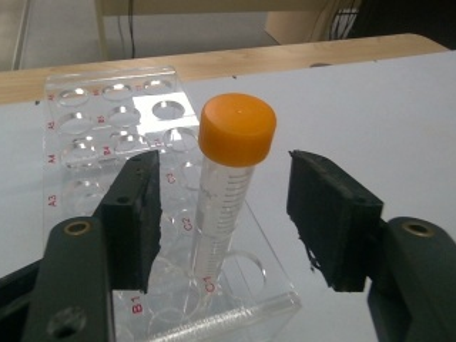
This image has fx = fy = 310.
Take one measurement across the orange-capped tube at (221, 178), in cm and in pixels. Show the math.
Actual span ≈ 6.2 cm
Endpoints: (194, 274), (245, 94)
Span in the image = √((245 − 194)² + (274 − 94)²) = 187 px
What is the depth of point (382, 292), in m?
0.072
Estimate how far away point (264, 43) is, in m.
2.045
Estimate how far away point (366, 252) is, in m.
0.078
